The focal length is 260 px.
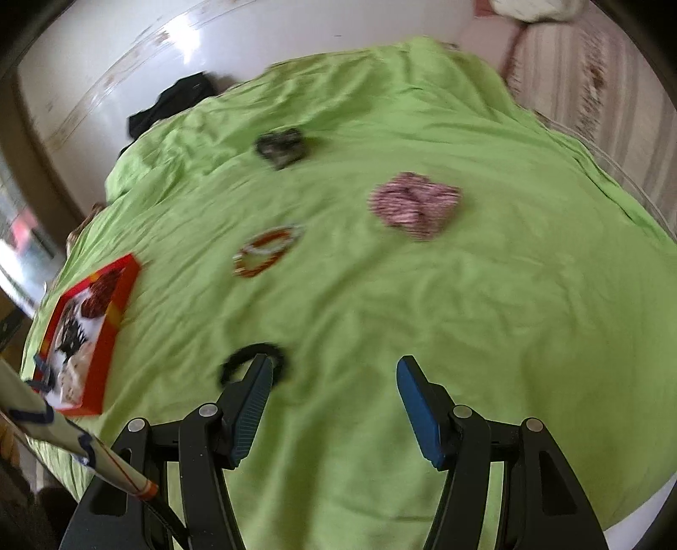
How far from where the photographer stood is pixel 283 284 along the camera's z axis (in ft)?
0.800

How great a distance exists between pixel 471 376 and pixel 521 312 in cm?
7.1

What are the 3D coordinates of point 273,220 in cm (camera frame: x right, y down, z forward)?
(-7.6, -8.9, 31.3)

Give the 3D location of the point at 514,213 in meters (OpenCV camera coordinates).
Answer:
(0.197, -0.086, 0.225)

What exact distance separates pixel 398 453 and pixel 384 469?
1.3 centimetres

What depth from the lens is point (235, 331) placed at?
0.719 ft

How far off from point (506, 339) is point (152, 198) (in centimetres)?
71.2

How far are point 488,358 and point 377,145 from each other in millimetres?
388

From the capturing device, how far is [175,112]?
51.8 cm

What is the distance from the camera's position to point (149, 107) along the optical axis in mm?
582

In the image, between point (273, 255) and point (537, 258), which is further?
point (273, 255)

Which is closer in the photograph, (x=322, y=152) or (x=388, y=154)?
(x=388, y=154)

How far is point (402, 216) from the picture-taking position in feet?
0.745

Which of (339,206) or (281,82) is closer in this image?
(339,206)

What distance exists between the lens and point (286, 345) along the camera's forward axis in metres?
0.198

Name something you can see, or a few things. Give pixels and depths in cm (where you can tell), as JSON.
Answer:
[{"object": "green bedsheet", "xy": [423, 296], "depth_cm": 19.8}, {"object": "black hair tie", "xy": [279, 357]}]

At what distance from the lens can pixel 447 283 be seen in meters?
0.200

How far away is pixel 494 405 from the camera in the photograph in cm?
12.8
